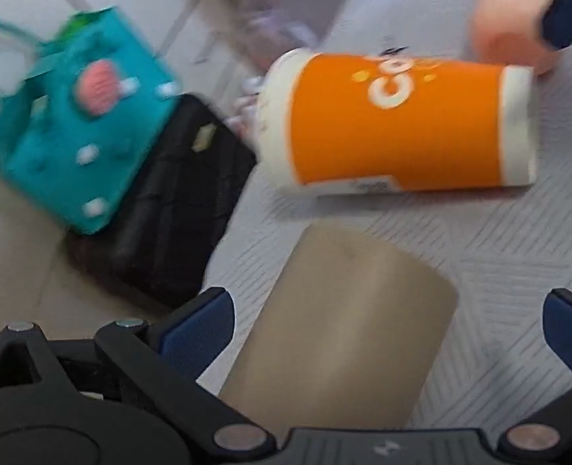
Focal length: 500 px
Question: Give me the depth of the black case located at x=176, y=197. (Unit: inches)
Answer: 30.4 inches

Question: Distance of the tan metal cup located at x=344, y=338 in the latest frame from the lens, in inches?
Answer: 7.2 inches

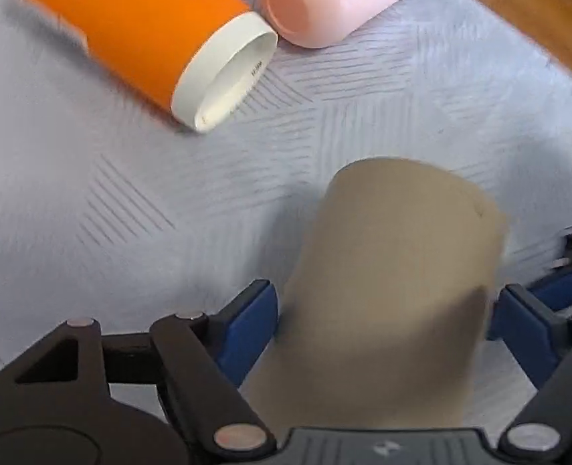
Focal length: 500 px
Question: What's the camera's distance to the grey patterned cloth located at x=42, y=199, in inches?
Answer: 8.5 inches

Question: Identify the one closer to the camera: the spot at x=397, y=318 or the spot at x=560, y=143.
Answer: the spot at x=397, y=318

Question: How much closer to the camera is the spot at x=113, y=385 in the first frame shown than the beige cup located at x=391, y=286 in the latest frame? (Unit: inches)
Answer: 0.9 inches

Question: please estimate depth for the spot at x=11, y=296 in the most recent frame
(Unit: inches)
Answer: 7.8 inches

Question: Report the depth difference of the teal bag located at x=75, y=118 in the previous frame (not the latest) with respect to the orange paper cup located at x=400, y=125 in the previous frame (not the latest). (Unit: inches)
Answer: 16.8 inches

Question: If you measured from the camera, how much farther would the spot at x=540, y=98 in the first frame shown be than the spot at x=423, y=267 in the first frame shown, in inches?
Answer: 2.6 inches

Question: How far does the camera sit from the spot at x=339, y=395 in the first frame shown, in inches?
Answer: 7.0 inches

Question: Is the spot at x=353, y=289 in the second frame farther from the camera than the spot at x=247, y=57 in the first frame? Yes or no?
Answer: no

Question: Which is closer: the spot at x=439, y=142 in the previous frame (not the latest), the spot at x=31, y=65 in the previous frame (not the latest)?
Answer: the spot at x=439, y=142 in the previous frame (not the latest)

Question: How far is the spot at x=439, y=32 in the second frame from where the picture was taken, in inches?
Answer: 11.7 inches

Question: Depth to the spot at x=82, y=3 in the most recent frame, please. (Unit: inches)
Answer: 7.6 inches

